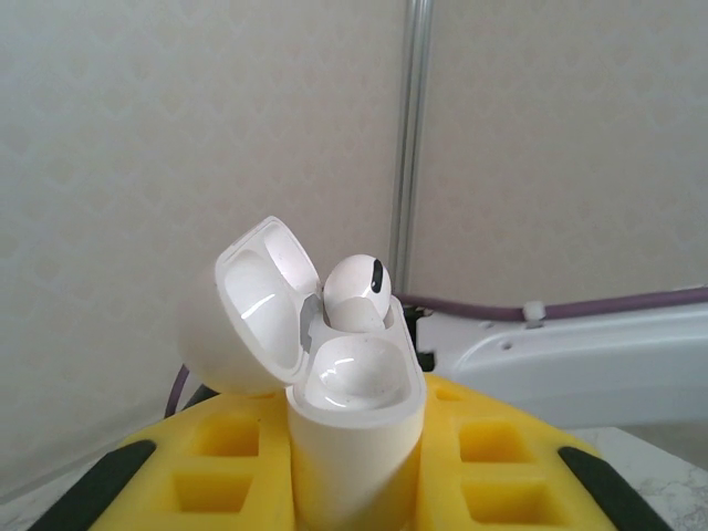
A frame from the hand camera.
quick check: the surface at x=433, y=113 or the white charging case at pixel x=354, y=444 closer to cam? white charging case at pixel x=354, y=444
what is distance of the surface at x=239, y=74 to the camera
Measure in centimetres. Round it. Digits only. 57
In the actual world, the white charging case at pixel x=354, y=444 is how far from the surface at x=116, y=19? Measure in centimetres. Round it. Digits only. 55
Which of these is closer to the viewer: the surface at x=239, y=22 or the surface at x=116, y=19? surface at x=116, y=19
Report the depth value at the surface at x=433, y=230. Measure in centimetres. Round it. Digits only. 90
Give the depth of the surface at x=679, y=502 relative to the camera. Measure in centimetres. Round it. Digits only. 53
